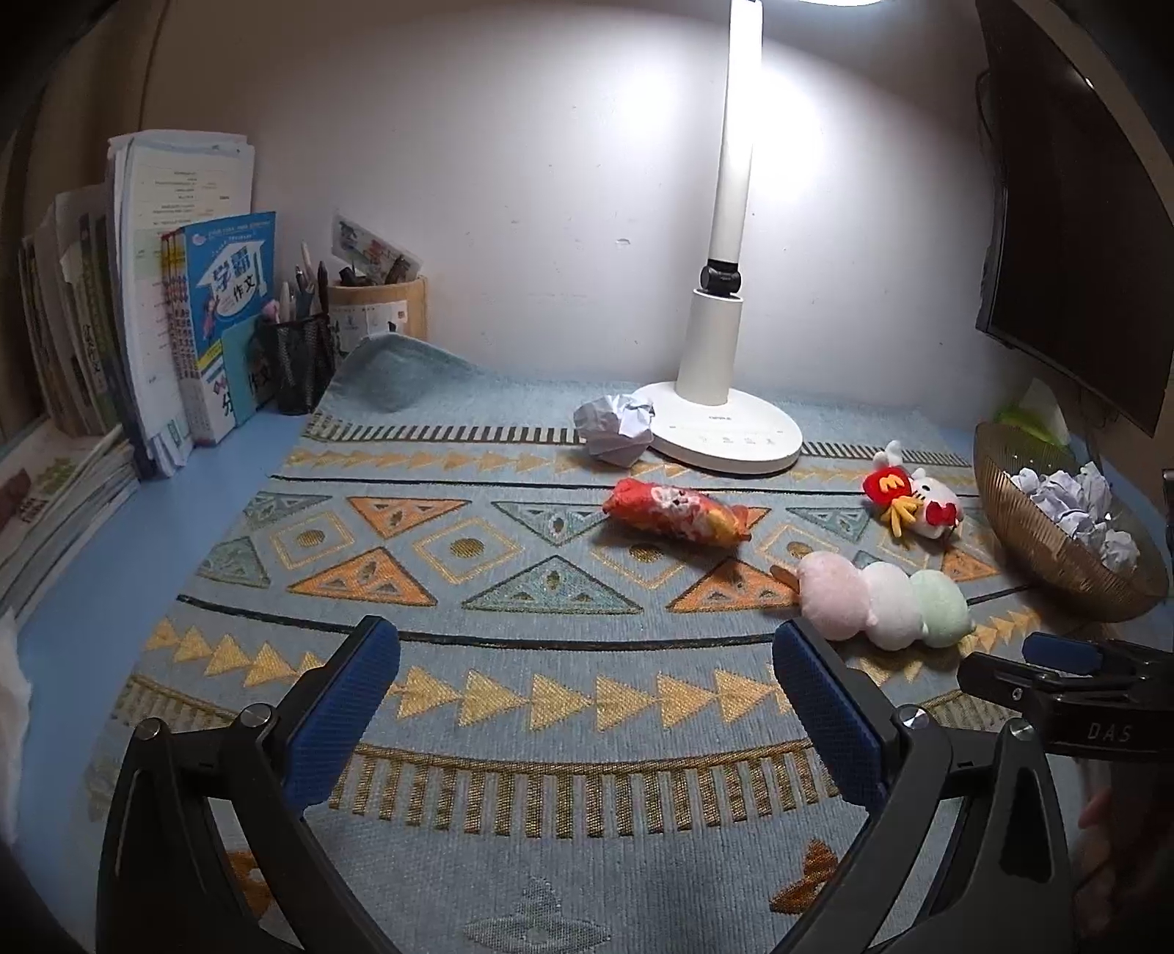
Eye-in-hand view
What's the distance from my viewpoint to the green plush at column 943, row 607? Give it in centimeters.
I'd estimate 18 cm.
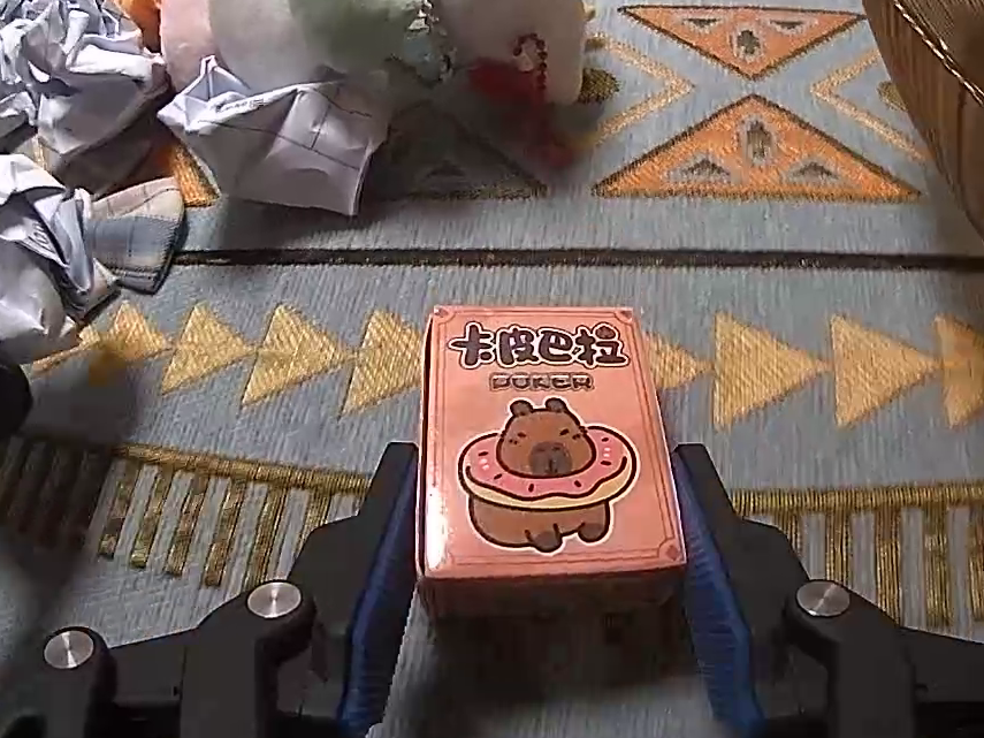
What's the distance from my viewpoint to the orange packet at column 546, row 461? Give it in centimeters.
I'd estimate 11 cm.
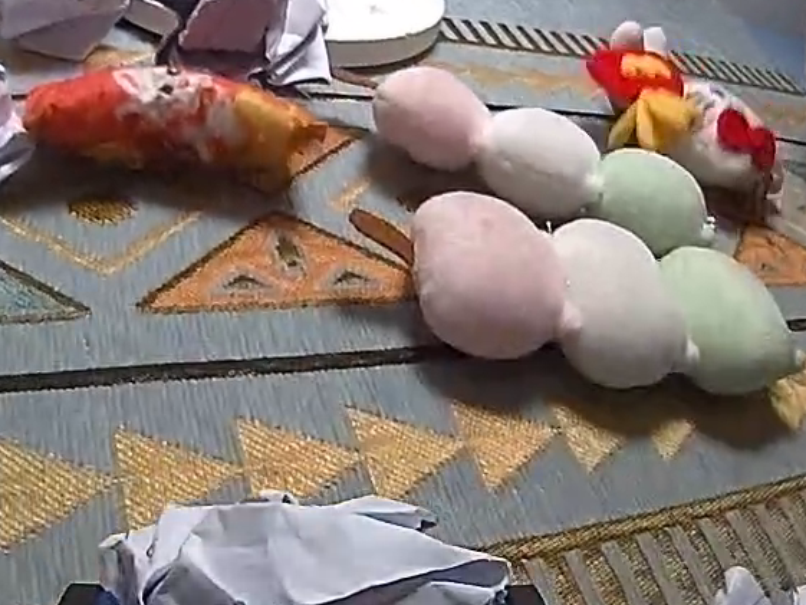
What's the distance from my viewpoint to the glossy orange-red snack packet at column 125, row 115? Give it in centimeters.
I'd estimate 23 cm.
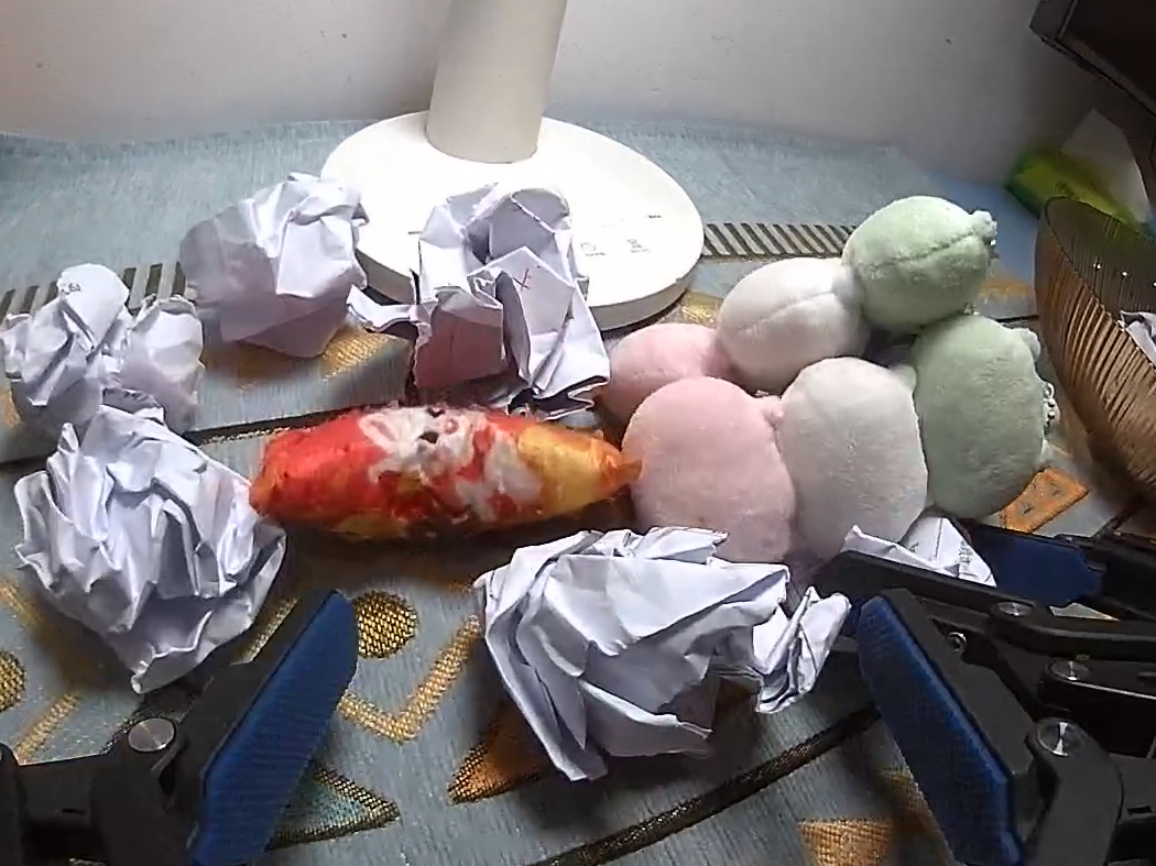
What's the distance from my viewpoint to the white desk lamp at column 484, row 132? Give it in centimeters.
I'd estimate 26 cm.
